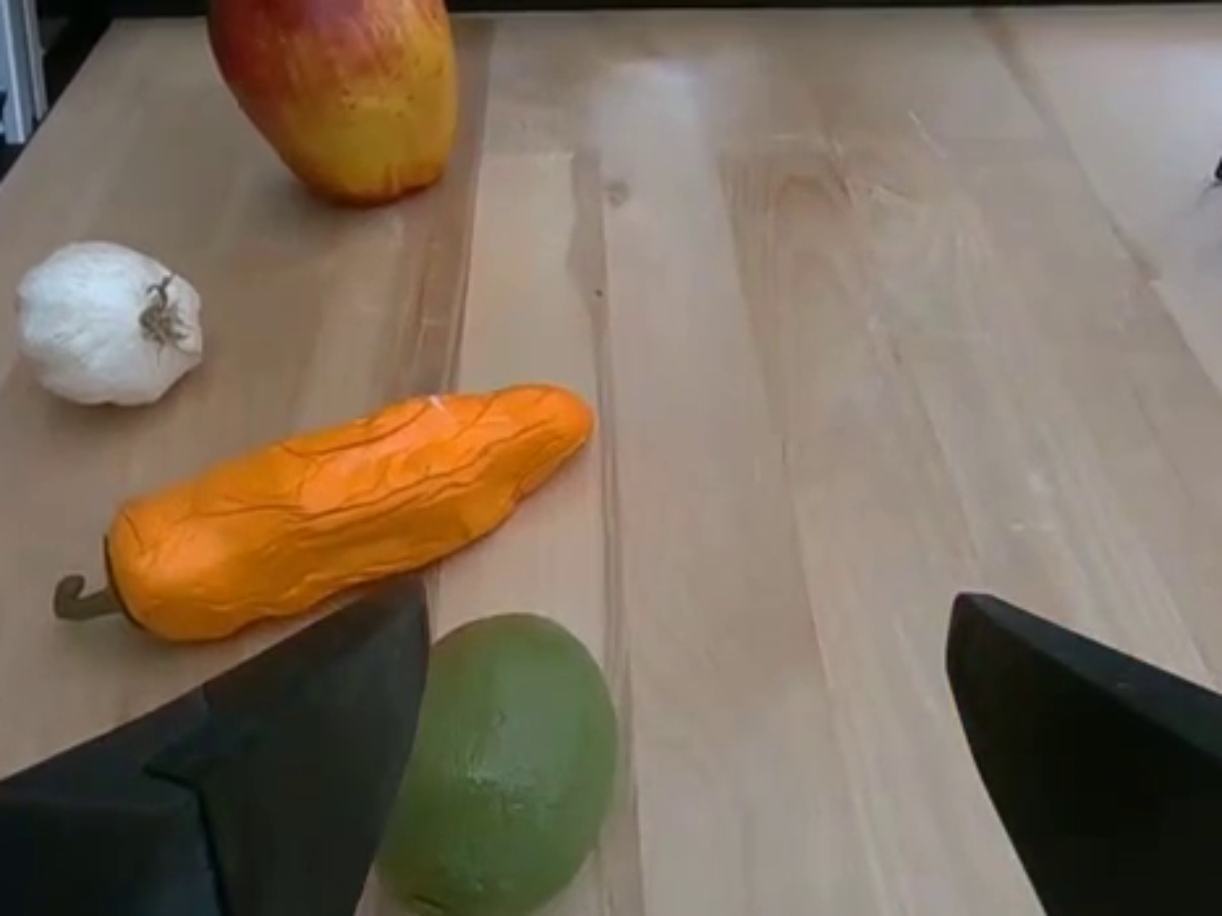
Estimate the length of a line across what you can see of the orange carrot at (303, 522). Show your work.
True size ~ 12.1 cm
Opposite edges: (116, 592), (593, 416)
Size in the image = sqrt((593 - 116)**2 + (592 - 416)**2) = 508 px
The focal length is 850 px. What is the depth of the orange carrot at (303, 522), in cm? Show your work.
Distance = focal length * true size / size in the image = 850 * 12.1 / 508 = 20.2 cm
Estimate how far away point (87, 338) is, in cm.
22.4
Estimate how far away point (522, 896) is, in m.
0.149
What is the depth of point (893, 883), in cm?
17.4
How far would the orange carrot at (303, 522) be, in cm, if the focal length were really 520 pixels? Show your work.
Distance = focal length * true size / size in the image = 520 * 12.1 / 508 = 12.4 cm
